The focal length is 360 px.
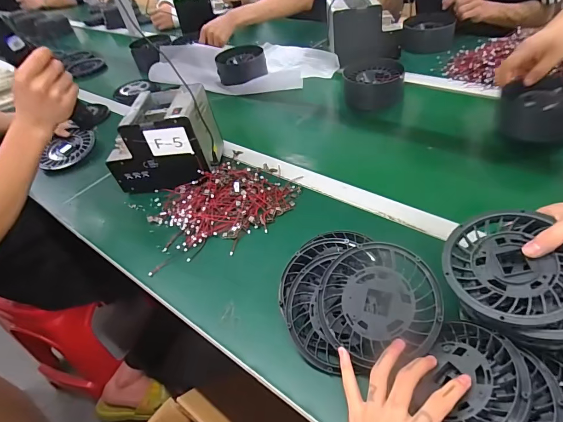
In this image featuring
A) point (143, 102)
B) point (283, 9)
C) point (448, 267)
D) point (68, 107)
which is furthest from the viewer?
point (283, 9)

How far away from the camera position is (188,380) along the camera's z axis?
1261 mm

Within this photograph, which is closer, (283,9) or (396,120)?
(396,120)

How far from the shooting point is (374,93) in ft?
2.86

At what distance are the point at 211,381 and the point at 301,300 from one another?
3.298ft

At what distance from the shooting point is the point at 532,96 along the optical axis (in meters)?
0.67

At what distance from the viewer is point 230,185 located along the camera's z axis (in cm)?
66.2

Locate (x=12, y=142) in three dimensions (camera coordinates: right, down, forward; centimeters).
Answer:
(-44.2, -11.3, 62.3)

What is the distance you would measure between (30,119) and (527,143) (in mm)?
880

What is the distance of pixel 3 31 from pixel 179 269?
17.75 inches

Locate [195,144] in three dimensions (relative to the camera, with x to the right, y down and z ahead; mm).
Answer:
(-151, -118, 651)

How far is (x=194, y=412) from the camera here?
739 millimetres

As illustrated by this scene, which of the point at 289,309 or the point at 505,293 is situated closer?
the point at 505,293

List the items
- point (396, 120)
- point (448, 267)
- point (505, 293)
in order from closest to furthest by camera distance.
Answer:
point (505, 293)
point (448, 267)
point (396, 120)

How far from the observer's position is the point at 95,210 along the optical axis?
0.72m

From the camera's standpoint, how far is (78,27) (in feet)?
7.06

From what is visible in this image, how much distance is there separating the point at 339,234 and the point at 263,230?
0.14m

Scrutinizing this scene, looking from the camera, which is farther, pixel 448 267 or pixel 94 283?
pixel 94 283

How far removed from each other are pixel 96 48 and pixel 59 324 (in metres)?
1.93

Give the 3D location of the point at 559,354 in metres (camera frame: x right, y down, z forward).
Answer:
(0.284, 0.147, 0.353)

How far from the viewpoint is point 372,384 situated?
1.130 ft

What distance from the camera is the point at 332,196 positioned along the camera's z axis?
61.9cm

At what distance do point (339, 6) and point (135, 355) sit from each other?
1.18 metres
